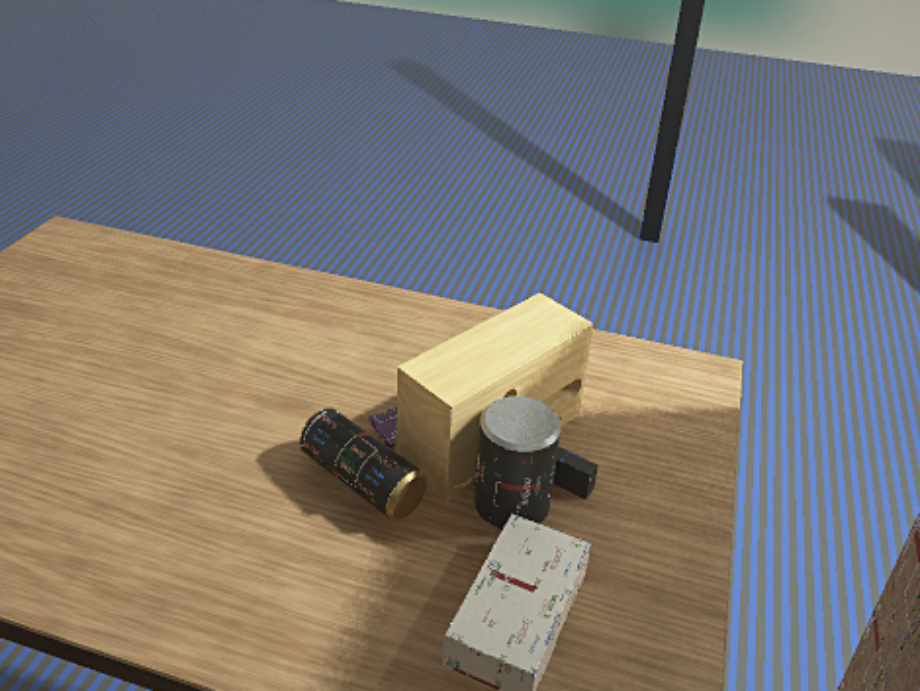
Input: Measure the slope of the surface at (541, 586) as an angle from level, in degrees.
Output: ~0°
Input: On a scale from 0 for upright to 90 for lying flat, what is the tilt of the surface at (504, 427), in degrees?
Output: ~89°
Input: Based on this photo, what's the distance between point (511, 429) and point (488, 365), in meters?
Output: ~0.08 metres
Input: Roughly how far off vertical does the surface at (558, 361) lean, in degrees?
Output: ~0°
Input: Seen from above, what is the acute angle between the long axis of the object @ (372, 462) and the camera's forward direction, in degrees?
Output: ~50°
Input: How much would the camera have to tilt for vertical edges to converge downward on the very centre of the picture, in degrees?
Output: ~53°
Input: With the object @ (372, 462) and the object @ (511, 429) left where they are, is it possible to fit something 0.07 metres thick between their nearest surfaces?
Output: No
